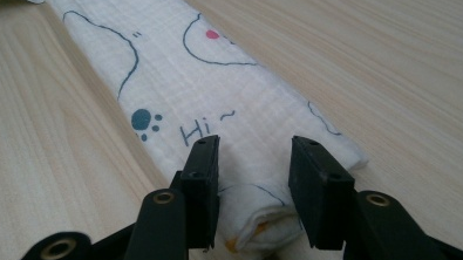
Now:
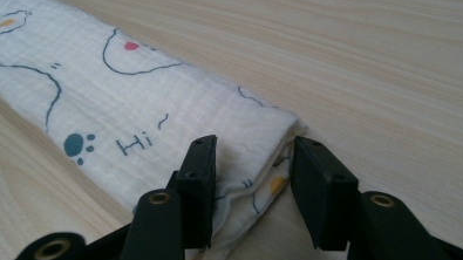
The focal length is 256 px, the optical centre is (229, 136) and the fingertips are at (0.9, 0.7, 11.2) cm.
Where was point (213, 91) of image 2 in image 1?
[284, 101]
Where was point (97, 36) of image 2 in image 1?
[181, 17]
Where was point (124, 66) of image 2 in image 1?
[202, 52]
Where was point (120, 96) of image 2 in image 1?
[190, 79]
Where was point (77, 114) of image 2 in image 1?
[150, 90]
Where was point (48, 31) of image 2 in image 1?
[137, 1]
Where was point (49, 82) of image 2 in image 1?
[129, 49]
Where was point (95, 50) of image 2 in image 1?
[177, 30]
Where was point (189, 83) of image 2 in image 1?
[261, 86]
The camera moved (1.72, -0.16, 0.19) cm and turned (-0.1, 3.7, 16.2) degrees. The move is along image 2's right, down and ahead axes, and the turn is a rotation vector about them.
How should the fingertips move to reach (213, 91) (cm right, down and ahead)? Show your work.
In image 1: (284, 101)
Lens distortion: small
Corrected for the turn = (284, 101) rotated by (0.1, -3.7, -16.2) degrees = (255, 89)
Disparity in x = 255 - 213 = 42 px
Pixels from centre = 255 - 229 = 26 px
Depth = (focal length * move right - pixels from centre * move ahead) / disparity = (256 * 1.72 - 26 * 0.19) / 42 = (440.32 - 4.94) / 42 = 435.38 / 42 = 10.4 cm
Right of the camera = (x - centre x) * depth / focal length = (213 - 229) * 10.4 / 256 = -0.7 cm
Down from the camera = (y - centre y) * depth / focal length = (91 - 136) * 10.4 / 256 = -1.8 cm
From the fingertips = (right, down, depth) - fingertips = (-0.7, -1.8, 10.4) - (0.9, 0.7, 11.2) = (-1.6, -2.5, -0.8) cm
Between the fingers? no
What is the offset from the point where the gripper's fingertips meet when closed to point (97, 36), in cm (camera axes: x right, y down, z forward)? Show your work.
In image 1: (181, 17)
Lens distortion: small
Corrected for the turn = (181, 17) rotated by (0.1, -3.7, -16.2) degrees = (132, 35)
Disparity in x = 132 - 97 = 35 px
Pixels from centre = 132 - 229 = -97 px
Depth = (focal length * move right - pixels from centre * move ahead) / disparity = (256 * 1.72 - (-97) * 0.19) / 35 = (440.32 - (-18.43)) / 35 = 458.75 / 35 = 13.1 cm
Right of the camera = (x - centre x) * depth / focal length = (97 - 229) * 13.1 / 256 = -6.8 cm
Down from the camera = (y - centre y) * depth / focal length = (36 - 136) * 13.1 / 256 = -5.1 cm
From the fingertips = (right, down, depth) - fingertips = (-6.8, -5.1, 13.1) - (0.9, 0.7, 11.2) = (-7.7, -5.8, 1.9) cm
Between the fingers? no
